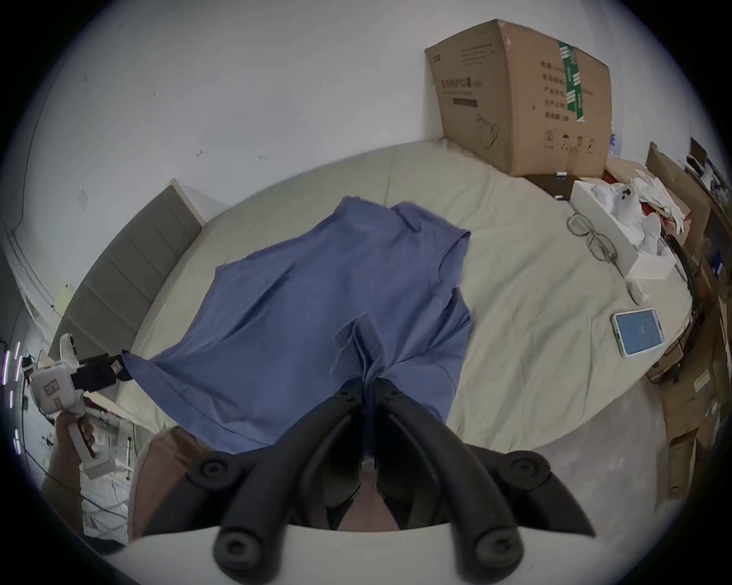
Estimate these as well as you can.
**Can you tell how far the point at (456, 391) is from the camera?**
221 mm

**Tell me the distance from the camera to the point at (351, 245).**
406 mm

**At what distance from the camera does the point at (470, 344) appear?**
252 mm

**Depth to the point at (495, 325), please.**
259 mm

